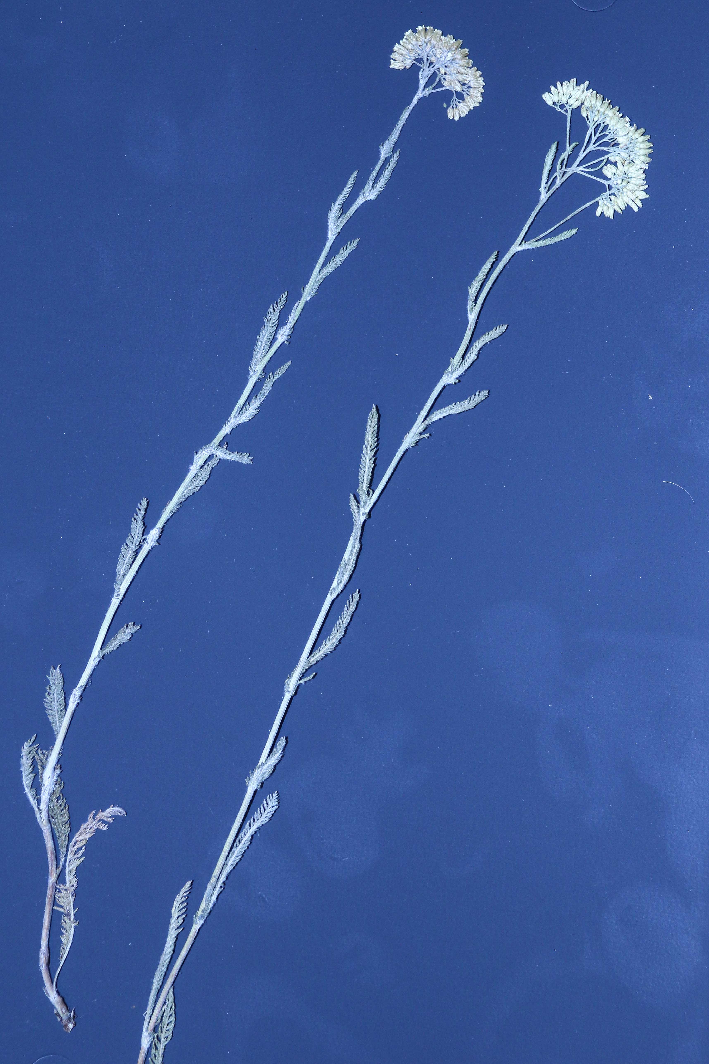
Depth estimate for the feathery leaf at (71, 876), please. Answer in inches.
10.2 inches
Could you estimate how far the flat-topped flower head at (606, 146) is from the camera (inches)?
10.3 inches
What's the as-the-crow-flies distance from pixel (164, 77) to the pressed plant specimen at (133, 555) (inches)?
5.5 inches
